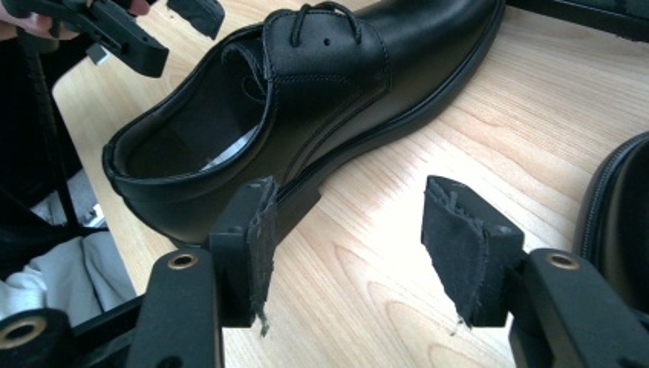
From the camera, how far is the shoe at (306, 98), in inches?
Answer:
6.4
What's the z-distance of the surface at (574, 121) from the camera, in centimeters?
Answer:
20.0
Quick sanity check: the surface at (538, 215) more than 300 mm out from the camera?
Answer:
no
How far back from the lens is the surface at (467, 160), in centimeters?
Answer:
21.0
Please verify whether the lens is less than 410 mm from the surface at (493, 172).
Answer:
yes
